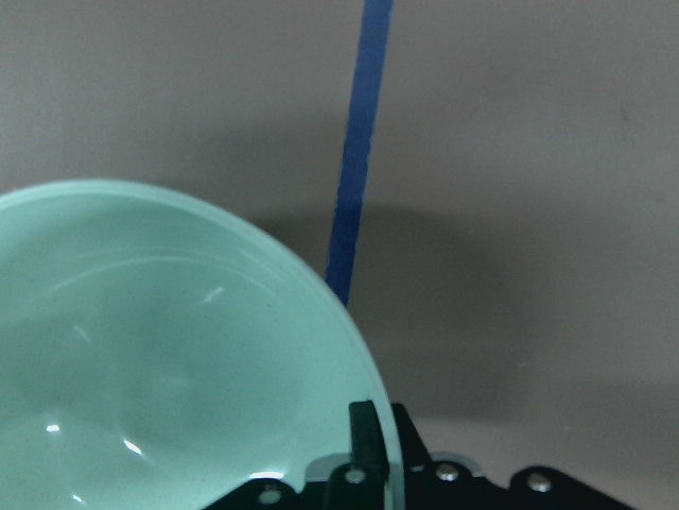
The surface at (x=609, y=32) sits 0.168 m from the camera.
Along the camera's viewing axis, the surface at (x=395, y=301) is 0.184 m out.
The range from the camera to the surface at (x=248, y=345) is 0.178 m.
The range from the camera to the surface at (x=573, y=324) is 0.182 m.
The straight-line distance between the surface at (x=436, y=22) and the surface at (x=609, y=32) is 0.059 m.
Between the surface at (x=248, y=345) and the surface at (x=12, y=143), the distance is 0.116 m.
distance from the surface at (x=573, y=324) to the surface at (x=395, y=301) is roughly 0.066 m
